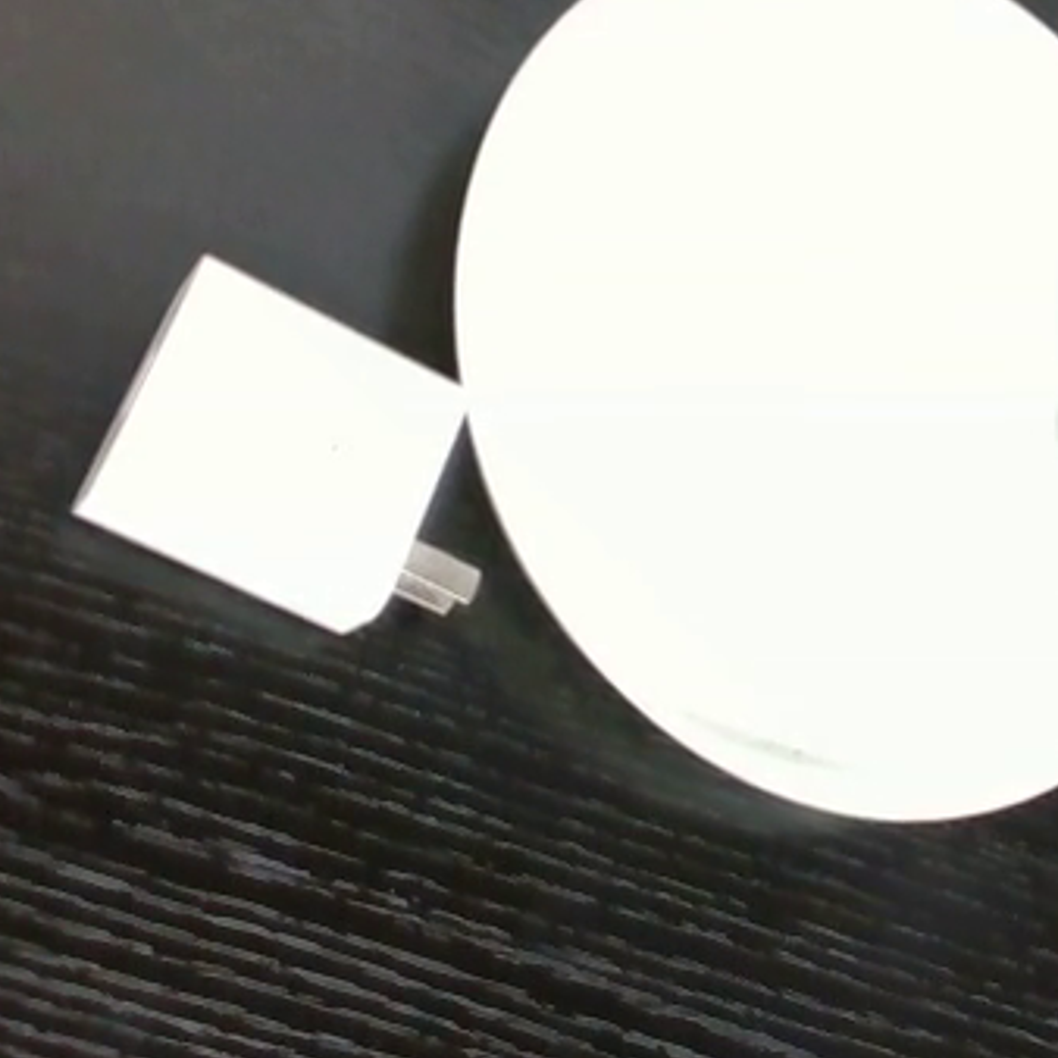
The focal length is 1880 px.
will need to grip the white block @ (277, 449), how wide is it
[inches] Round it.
2 in.
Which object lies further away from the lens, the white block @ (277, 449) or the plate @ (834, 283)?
The plate.
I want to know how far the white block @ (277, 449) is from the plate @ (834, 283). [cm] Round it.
14 cm.
